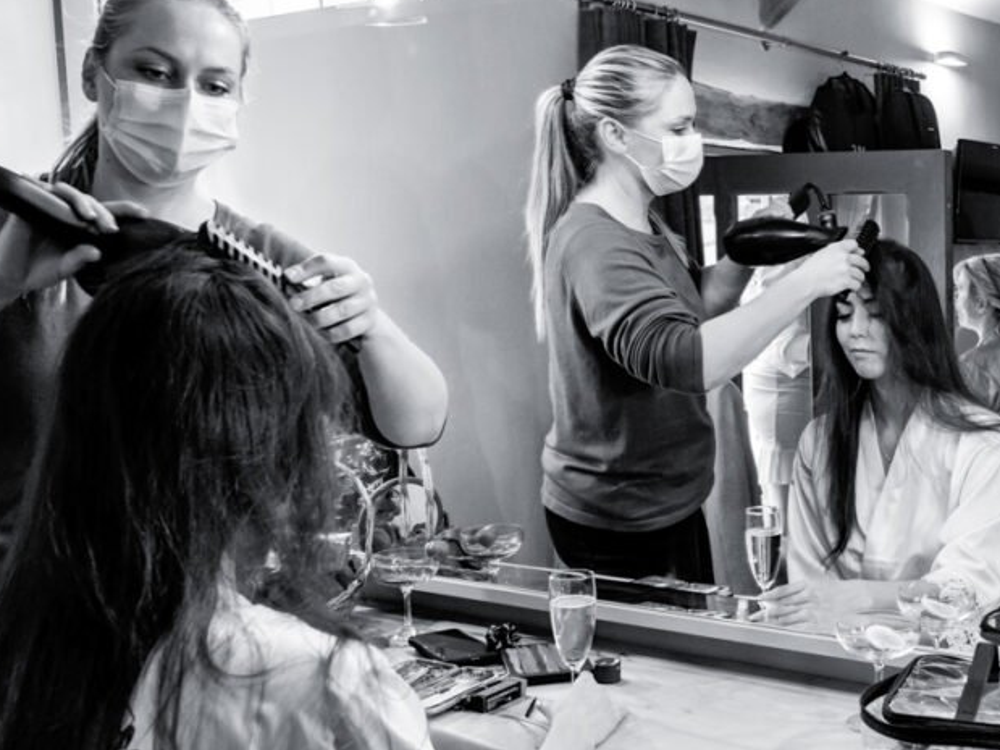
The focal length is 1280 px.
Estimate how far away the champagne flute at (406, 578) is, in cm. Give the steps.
Endpoints: (385, 547), (408, 644)
Real span ≈ 16.6 cm
Apparent span = √((408 - 385)² + (644 - 547)²) = 100 px
Distance from the camera = focal length × real span / apparent span = 1280 × 16.6 / 100 = 212.5 cm
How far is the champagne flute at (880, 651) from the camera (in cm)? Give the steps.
Endpoints: (834, 621), (884, 677)
Real span ≈ 9.8 cm
Apparent span = √((884 - 834)² + (677 - 621)²) = 75 px
Distance from the camera = focal length × real span / apparent span = 1280 × 9.8 / 75 = 167.3 cm
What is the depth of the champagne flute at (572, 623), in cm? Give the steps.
Endpoints: (573, 569), (573, 679)
Real span ≈ 15.3 cm
Apparent span = 679 - 569 = 110 px
Distance from the camera = focal length × real span / apparent span = 1280 × 15.3 / 110 = 178.0 cm
